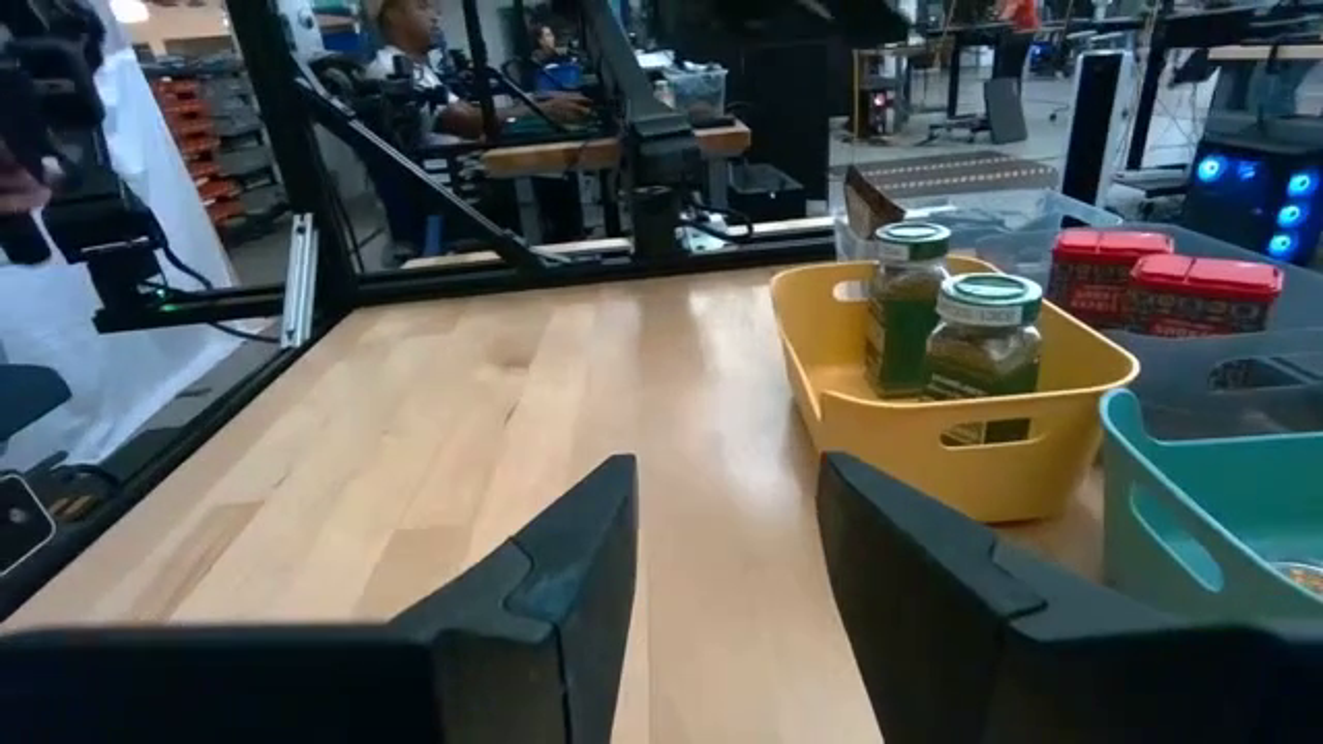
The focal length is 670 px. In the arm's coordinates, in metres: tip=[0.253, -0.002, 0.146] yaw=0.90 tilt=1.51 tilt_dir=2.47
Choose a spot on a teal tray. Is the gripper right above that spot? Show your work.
Teal tray: pixel (1251, 509)
Spot straight below the gripper: below the image
Offset right in the image ≈ 0.250 m
Offset up in the image ≈ 0.156 m
Image right, in the arm's axes = (cos(yaw), sin(yaw)) = (cos(0.90), sin(0.90)) = (0.622, 0.783)
Image up, in the arm's axes = (-sin(yaw), cos(yaw)) = (-0.783, 0.622)
Move = offset right × image right + offset up × image up = 0.250 × (0.622, 0.783) + 0.156 × (-0.783, 0.622) = (0.033, 0.293) m
Target = tip + move = (0.253, -0.002) + (0.033, 0.293) = (0.286, 0.291) m
Length of the move = √(0.033² + 0.293²) = 0.295 m
Lined up (within 0.02 m)? 0.295 ≥ 0.02, so no
